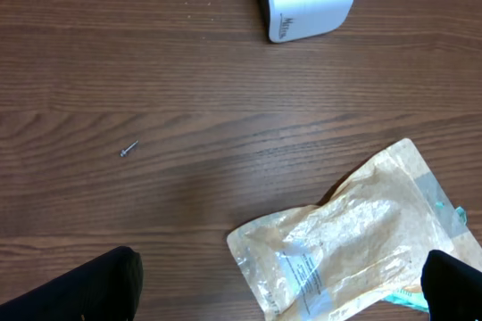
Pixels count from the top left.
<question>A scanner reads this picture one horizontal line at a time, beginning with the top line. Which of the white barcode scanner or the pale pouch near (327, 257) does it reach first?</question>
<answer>The white barcode scanner.</answer>
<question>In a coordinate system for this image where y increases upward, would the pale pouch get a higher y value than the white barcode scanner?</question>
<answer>No.</answer>
